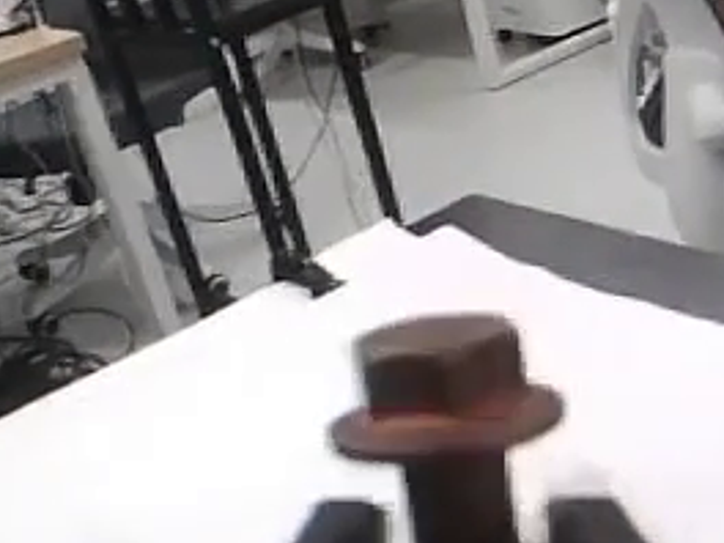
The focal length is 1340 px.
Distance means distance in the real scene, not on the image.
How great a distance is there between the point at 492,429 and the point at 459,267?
717mm

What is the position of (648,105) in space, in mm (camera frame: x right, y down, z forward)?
(365, -212, 1689)

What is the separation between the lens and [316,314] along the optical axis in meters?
0.814

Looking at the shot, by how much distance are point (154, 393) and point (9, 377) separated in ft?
4.955

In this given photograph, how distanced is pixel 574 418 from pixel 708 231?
998 mm

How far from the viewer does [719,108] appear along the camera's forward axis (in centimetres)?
147.5

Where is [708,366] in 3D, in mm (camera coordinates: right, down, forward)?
(167, 46, 639)

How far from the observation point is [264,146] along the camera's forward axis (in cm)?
233.1

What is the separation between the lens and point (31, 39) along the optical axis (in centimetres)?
185.2

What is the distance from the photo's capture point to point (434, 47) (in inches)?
159.42

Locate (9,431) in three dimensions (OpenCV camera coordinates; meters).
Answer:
(-0.193, 0.088, 0.767)

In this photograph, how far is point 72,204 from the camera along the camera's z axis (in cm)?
298.0

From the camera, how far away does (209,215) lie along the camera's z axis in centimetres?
303.7

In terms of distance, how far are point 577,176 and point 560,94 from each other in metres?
0.613

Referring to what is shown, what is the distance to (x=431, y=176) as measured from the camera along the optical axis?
3075 millimetres

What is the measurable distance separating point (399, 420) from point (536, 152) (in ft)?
9.768

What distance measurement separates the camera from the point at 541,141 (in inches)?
122.73

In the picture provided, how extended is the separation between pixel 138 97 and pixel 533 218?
64.01 inches
